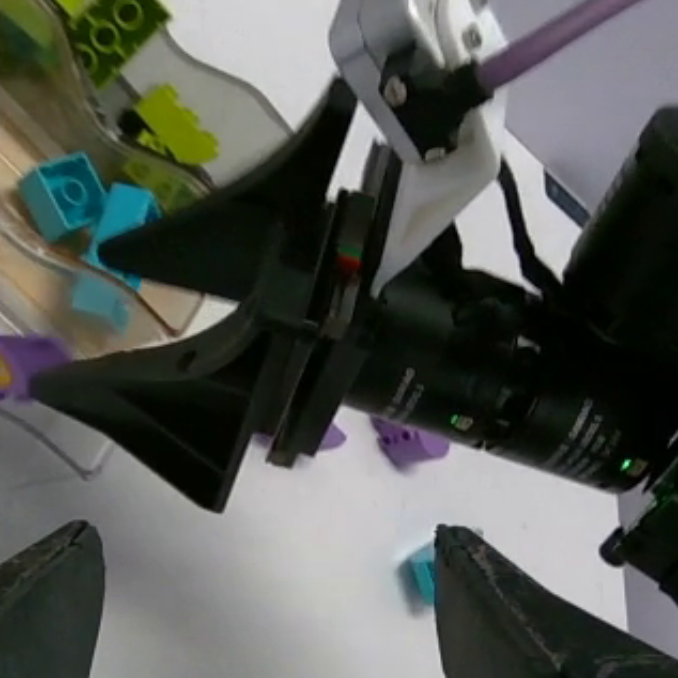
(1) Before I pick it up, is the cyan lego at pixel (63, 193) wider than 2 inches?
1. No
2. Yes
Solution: 1
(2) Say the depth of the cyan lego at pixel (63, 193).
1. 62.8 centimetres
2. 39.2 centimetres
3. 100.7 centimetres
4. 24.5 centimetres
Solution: 2
